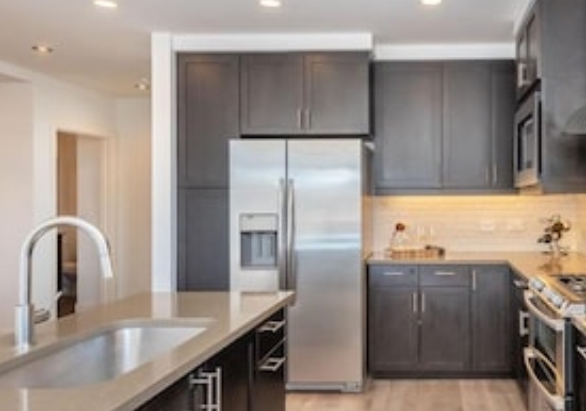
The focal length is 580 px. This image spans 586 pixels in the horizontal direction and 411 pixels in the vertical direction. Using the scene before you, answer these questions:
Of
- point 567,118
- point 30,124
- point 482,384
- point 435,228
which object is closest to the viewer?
point 567,118

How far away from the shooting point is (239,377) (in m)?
2.19

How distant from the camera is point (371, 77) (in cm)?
471

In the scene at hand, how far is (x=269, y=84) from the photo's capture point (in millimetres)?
4671

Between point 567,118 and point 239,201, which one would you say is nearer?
point 567,118

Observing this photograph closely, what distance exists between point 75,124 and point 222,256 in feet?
10.8

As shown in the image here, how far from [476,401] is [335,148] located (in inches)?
81.2

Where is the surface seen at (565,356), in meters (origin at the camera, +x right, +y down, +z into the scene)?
(1.04, 0.58, 2.02)

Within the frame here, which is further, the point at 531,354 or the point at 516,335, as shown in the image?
the point at 516,335

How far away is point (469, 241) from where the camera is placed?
15.9ft

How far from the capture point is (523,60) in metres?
3.65

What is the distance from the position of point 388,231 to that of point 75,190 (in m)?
4.75

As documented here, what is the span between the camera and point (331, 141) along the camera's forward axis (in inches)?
171

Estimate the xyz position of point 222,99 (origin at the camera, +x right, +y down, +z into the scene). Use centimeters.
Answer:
(-49, -82, 476)

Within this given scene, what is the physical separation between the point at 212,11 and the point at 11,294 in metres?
4.01

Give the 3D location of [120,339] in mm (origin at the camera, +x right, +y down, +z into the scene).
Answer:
(-588, 488, 2262)

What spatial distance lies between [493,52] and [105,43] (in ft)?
10.4

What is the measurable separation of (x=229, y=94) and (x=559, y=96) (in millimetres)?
2618

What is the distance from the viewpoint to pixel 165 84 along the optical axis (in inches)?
191

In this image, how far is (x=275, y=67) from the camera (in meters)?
4.66

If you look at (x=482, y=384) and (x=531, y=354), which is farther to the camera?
(x=482, y=384)

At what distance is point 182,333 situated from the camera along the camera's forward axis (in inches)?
88.6

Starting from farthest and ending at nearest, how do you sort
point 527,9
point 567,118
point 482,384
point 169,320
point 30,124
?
point 30,124, point 482,384, point 527,9, point 567,118, point 169,320
